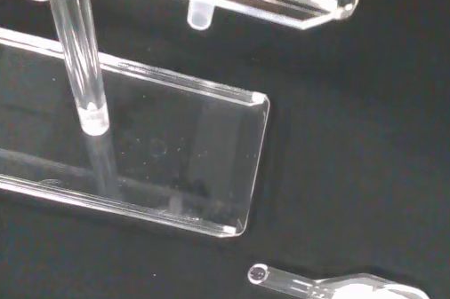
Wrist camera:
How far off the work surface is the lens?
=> About 0.300 meters
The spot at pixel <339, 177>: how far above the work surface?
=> About 0.000 meters
